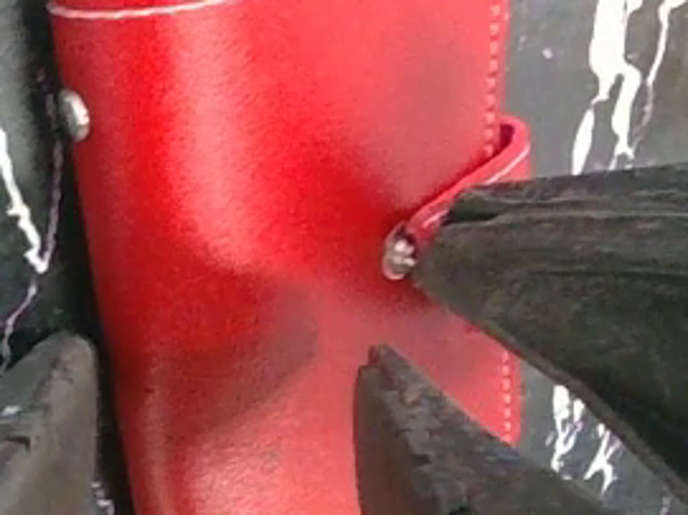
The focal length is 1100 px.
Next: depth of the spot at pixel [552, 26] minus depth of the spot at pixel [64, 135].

About 7.4 cm

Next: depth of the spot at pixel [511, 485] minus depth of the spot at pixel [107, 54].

About -2.9 cm

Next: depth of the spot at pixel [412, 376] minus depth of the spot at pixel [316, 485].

About -3.6 cm

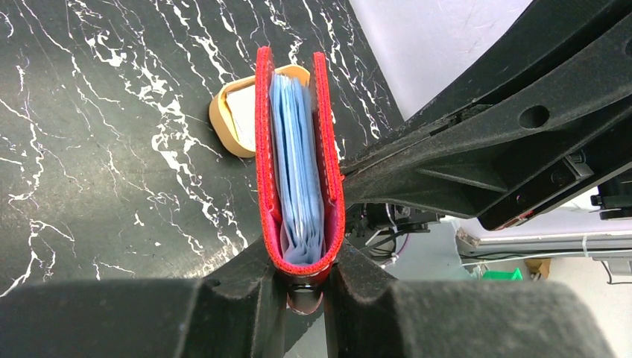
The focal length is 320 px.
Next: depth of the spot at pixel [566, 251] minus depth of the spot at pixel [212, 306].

About 61.0 cm

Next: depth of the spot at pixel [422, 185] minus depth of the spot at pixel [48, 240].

About -16.3 cm

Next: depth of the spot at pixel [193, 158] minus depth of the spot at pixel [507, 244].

About -32.0 cm

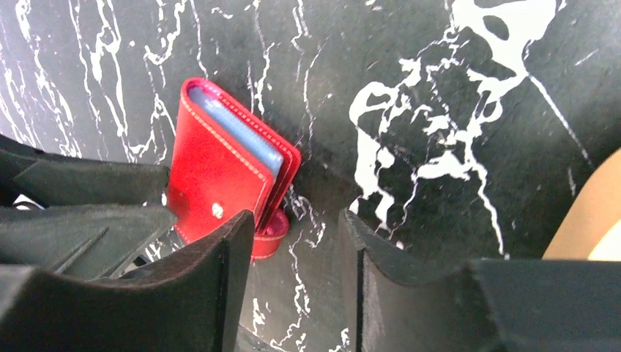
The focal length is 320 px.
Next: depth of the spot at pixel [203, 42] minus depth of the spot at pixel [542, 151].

About 6.3 cm

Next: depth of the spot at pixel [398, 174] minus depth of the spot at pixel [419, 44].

About 2.3 cm

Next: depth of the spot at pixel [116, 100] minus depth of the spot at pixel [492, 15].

About 13.9 cm

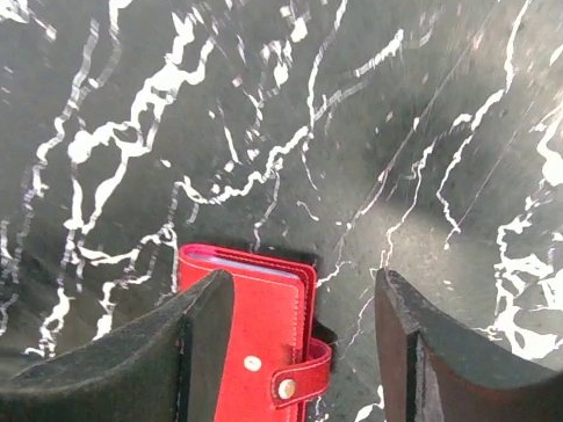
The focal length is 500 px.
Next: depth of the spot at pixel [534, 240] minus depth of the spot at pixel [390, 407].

About 10.1 cm

